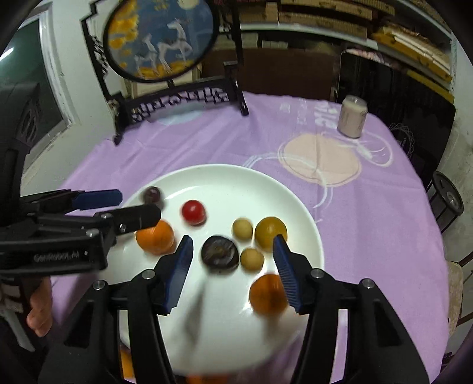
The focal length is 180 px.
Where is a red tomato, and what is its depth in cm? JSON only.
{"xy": [192, 211], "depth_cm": 21.2}
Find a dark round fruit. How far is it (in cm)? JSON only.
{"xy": [219, 252], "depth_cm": 17.7}
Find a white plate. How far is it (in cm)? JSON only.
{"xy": [212, 332], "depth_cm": 14.0}
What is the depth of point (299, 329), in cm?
11.5
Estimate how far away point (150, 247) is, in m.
0.179
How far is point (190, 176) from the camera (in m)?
0.259
